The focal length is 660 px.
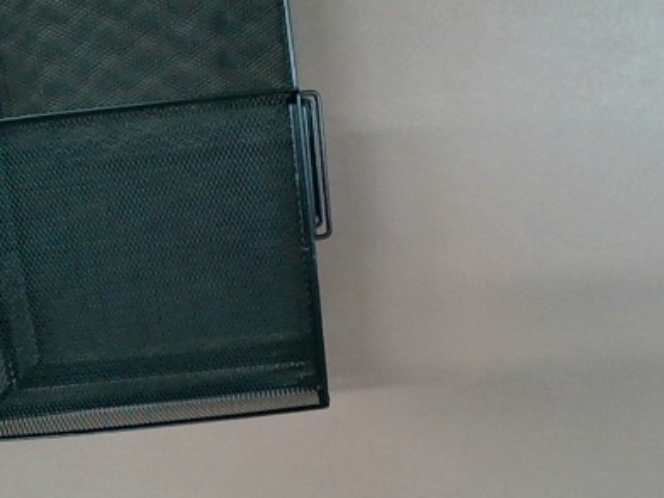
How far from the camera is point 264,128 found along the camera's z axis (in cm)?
52.9

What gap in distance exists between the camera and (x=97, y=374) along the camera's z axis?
520 mm

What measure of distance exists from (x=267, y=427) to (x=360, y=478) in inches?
3.86

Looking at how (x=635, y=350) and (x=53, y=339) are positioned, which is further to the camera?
(x=635, y=350)

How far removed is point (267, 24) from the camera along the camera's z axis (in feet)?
1.713

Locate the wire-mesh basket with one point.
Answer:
(112, 177)

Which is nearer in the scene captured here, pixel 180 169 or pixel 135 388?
pixel 135 388

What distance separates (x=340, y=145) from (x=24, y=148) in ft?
0.836

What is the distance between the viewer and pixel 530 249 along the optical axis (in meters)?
0.566

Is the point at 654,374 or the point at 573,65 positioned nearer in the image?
the point at 573,65

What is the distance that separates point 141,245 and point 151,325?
6.9 centimetres

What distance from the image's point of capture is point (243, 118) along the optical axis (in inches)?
20.73

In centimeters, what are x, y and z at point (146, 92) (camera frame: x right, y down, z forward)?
(-14.8, -12.4, 52.3)

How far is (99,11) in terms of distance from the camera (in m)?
0.510

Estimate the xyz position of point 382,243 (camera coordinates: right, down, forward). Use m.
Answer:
(0.042, -0.003, 0.556)

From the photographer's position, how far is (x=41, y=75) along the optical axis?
51.4cm

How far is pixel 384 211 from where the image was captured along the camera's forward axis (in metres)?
0.552

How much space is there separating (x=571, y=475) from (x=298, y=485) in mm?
249
